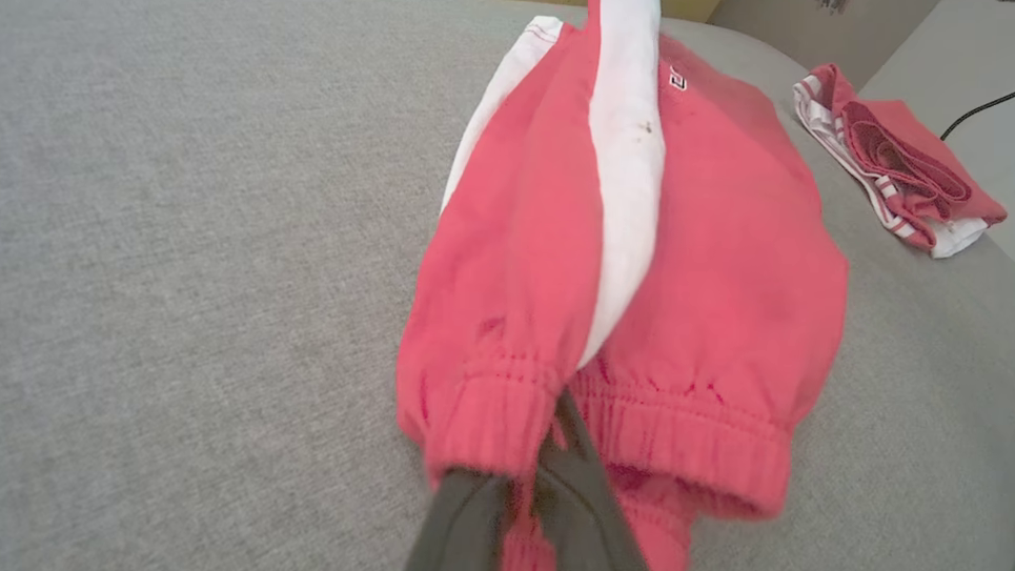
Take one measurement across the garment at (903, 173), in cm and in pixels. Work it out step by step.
Real size: about 18.7 cm
Edge pixels: (812, 72), (968, 244)
Size in pixels = sqrt((968 - 812)^2 + (244 - 72)^2) = 232 px
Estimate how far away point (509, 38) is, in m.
0.312
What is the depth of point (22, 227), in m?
0.139
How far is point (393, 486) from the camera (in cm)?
13.8
